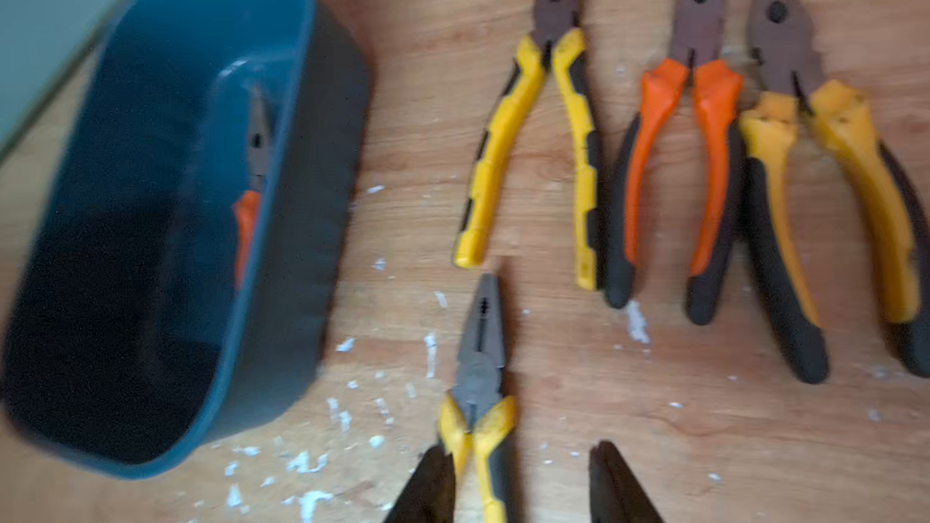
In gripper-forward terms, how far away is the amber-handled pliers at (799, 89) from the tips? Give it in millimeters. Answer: Around 121 mm forward.
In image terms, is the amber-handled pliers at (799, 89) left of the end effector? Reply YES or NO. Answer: NO.
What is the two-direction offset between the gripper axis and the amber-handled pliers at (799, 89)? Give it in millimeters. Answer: Move 116 mm right and 59 mm up.
